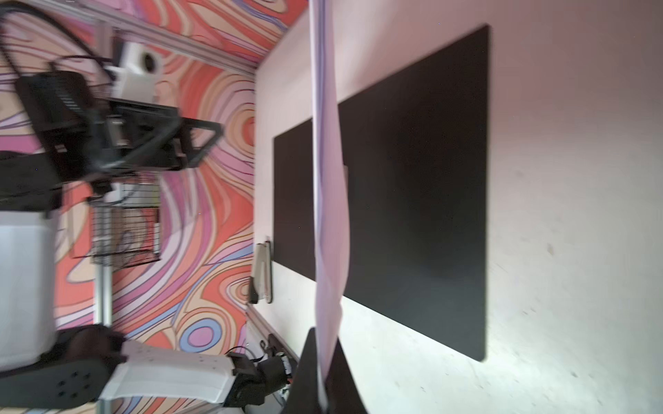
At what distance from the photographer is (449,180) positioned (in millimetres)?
251

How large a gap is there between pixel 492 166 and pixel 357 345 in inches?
11.78

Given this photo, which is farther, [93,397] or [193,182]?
[193,182]

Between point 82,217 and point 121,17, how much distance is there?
474mm

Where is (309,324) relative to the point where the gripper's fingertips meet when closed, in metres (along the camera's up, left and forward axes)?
(-0.176, 0.019, 0.382)

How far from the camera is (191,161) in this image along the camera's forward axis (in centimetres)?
32.5

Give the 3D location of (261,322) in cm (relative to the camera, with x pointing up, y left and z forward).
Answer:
(-32.2, 17.1, 69.2)

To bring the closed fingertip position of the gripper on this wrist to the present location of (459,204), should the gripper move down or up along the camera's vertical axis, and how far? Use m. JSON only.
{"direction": "up", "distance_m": 0.052}

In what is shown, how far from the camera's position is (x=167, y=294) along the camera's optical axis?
674 mm

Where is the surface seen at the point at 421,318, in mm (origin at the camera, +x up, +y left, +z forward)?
(-126, -121, 277)

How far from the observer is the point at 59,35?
53.8cm

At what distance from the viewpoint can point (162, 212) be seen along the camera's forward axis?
0.66m

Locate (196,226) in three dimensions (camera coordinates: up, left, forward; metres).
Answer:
(-0.058, 0.375, 0.713)

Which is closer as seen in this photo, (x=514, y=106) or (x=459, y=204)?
(x=514, y=106)

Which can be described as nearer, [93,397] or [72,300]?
[93,397]

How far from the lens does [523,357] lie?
0.20m

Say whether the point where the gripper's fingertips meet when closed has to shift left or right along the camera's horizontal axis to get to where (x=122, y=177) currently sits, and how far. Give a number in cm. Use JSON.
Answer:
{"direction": "left", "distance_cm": 26.2}

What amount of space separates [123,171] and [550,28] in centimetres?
44.2

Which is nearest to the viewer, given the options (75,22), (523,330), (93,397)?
(523,330)

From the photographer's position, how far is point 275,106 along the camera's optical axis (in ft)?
2.04

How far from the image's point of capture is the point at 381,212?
32.6cm

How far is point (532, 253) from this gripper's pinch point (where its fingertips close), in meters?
0.21

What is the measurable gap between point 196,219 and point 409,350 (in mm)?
658

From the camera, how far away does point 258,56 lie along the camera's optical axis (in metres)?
0.72

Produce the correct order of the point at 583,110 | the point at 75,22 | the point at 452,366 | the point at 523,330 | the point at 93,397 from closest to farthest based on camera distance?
the point at 583,110 < the point at 523,330 < the point at 452,366 < the point at 93,397 < the point at 75,22

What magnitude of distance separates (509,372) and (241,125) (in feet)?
2.67

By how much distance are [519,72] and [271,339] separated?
667 mm
